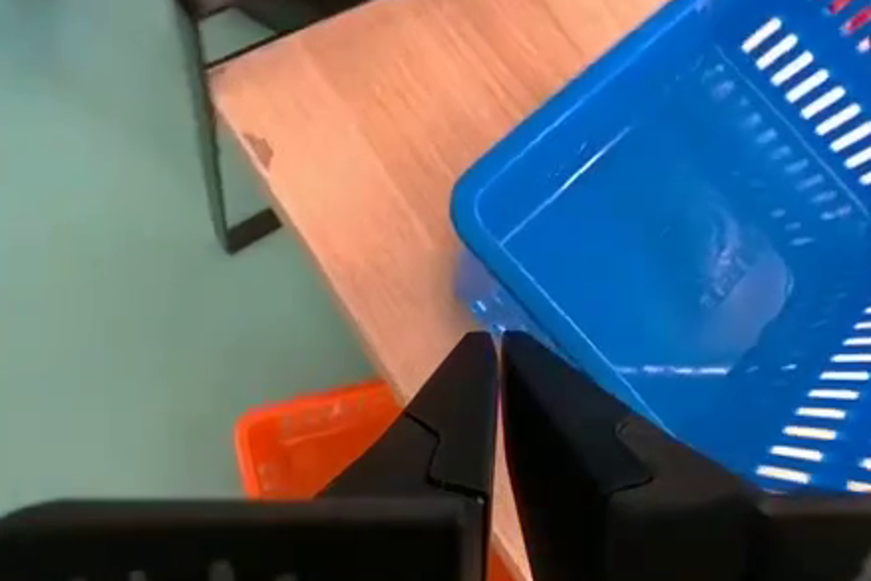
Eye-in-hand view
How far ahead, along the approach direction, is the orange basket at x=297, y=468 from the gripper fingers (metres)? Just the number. 0.131
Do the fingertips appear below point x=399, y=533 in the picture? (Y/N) N
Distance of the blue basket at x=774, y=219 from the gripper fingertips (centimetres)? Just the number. 14.7
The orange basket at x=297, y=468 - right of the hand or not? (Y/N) N
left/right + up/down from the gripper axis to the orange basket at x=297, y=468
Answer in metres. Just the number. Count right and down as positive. -0.075, 0.124
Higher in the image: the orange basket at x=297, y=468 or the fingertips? the fingertips
